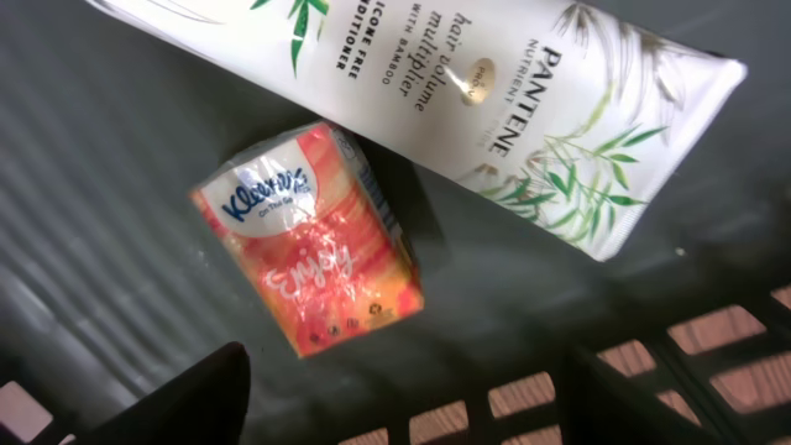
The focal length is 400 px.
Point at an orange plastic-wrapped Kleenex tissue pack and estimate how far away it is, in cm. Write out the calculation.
Location: (292, 204)
Endpoints: (245, 274), (384, 204)
Size in the image = sqrt((384 - 245)^2 + (274 - 204)^2) = 156 px
Physical size ≈ 5.4 cm
Depth = focal length * physical size / size in the image = 400 * 5.4 / 156 = 13.8 cm
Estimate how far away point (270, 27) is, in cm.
9.9
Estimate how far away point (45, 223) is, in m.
0.17
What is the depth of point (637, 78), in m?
0.12
